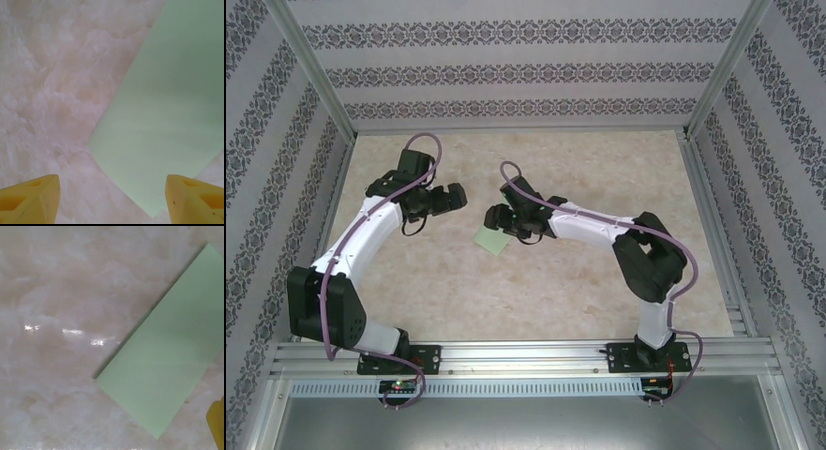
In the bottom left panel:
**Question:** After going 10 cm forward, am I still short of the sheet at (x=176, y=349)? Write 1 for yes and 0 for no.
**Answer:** 1

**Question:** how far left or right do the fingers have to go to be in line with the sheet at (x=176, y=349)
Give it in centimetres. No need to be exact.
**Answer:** Right by 9 cm

